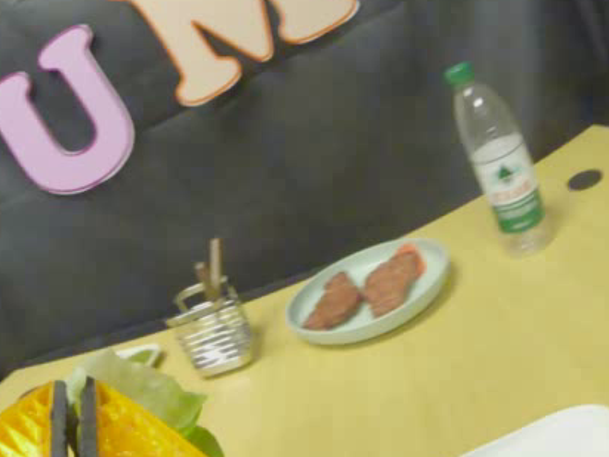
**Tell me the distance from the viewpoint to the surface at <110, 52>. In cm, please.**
82.8 cm

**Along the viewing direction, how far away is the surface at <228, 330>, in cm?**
59.8 cm

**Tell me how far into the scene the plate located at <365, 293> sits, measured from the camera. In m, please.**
0.627 m

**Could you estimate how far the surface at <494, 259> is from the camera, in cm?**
58.7 cm

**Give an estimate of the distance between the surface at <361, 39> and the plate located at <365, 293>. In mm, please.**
510 mm

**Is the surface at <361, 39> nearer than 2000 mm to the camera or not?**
yes

